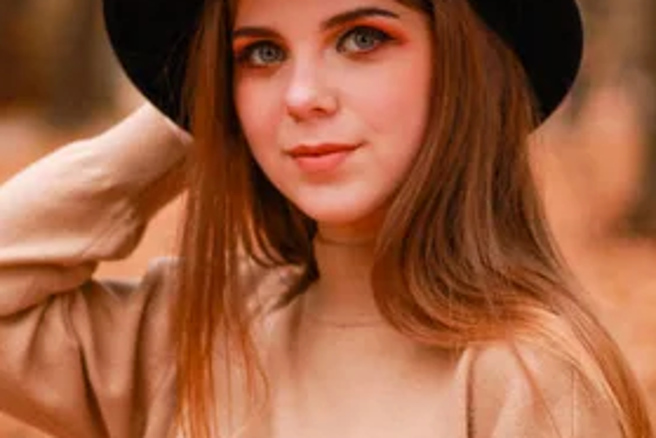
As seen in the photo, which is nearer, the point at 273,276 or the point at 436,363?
the point at 436,363

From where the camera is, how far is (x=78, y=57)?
23.8 meters

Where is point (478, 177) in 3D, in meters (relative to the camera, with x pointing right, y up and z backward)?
(0.21, 0.06, -1.90)

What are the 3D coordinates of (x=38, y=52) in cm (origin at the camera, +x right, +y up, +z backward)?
(-631, 362, -2926)

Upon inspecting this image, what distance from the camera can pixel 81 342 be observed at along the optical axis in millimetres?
2156

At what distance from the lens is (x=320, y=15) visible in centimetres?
187

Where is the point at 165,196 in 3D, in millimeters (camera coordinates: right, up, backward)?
(-271, 37, -2242)

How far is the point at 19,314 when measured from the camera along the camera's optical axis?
2128mm

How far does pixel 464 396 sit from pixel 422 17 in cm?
54

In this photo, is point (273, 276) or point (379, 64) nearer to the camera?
point (379, 64)

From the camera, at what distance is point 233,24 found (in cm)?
199

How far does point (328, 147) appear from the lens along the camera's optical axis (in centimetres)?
190

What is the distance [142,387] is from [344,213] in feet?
1.67

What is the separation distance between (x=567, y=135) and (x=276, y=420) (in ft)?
45.0

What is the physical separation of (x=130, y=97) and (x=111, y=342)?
3427 cm

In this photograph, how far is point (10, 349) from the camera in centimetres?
210

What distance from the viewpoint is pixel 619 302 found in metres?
10.3

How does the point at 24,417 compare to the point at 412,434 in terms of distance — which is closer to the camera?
the point at 412,434

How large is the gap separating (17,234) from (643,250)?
1070 cm

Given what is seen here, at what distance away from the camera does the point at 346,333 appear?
1.98 meters

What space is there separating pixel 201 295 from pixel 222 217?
0.12 meters
